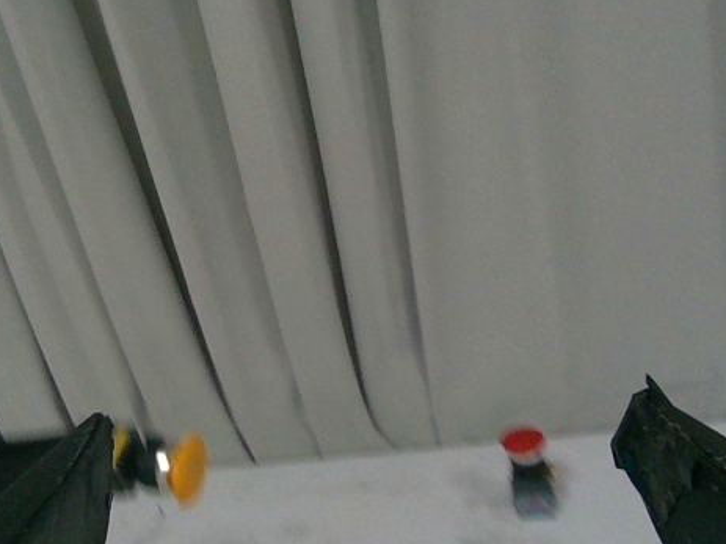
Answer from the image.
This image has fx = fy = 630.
Prompt: how far do the fingers have to go forward to get to the yellow button at pixel (188, 460)
Give it in metres.
Response: roughly 0.149 m

Prompt: Does reaching the yellow button at pixel (188, 460) mean moving the hand left or right?
Response: left

Prompt: In the tool frame, what's the up-or-down component of the offset to the yellow button at pixel (188, 460) from the tool axis? Give it in metres.
Response: down: 0.167 m

